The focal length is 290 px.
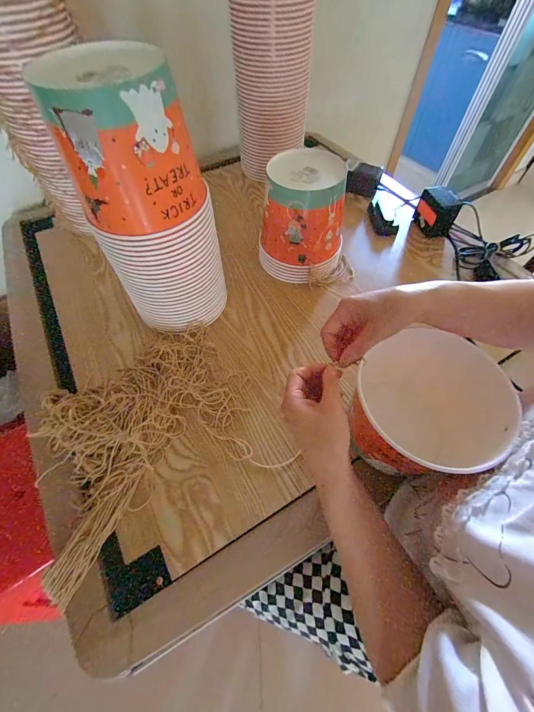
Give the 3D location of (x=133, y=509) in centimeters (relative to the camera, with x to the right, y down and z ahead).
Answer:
(-16.5, 19.1, 36.4)

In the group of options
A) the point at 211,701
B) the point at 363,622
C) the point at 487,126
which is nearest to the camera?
the point at 363,622

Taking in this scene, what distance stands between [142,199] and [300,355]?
0.306 meters

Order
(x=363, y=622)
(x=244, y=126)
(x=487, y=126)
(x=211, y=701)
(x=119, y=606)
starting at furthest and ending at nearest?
(x=487, y=126), (x=244, y=126), (x=211, y=701), (x=119, y=606), (x=363, y=622)

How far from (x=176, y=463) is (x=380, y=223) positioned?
620mm

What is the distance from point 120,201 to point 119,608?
1.463 feet

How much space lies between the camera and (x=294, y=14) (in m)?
0.627

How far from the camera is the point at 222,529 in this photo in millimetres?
357

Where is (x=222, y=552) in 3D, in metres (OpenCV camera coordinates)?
(-0.053, 0.232, 0.348)

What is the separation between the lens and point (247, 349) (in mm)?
496

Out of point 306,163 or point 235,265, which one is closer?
point 306,163

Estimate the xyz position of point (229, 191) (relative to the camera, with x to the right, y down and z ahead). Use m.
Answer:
(-0.093, -0.410, 0.734)

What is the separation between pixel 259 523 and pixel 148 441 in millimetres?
177

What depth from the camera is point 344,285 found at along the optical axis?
0.565m

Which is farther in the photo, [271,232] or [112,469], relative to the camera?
[271,232]

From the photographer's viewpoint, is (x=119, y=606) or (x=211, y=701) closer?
(x=119, y=606)

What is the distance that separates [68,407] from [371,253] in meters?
0.609

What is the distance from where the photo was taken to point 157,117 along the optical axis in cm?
28.3

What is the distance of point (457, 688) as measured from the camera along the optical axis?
0.568ft

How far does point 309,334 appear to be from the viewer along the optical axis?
1.667 ft

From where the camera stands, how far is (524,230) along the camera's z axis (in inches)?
81.58

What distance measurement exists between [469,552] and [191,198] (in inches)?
17.24

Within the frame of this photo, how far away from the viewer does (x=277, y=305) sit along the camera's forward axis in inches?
21.52
